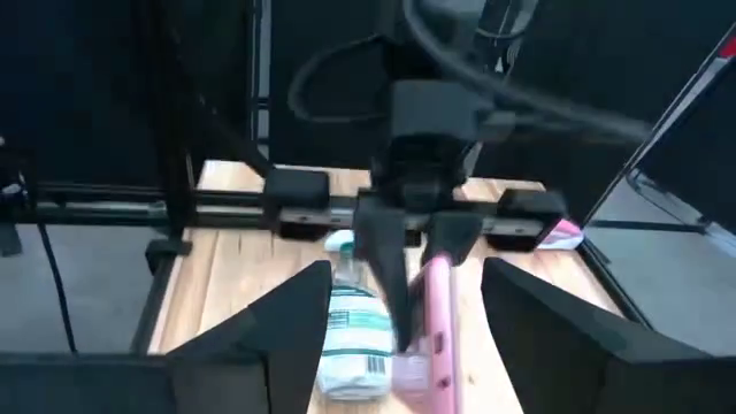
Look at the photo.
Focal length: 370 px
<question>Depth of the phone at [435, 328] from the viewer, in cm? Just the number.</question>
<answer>14.5</answer>
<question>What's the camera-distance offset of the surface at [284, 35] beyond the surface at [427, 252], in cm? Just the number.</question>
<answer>94.9</answer>
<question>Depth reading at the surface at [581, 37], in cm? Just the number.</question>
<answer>131.0</answer>
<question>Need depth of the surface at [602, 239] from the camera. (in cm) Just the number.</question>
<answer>206.9</answer>
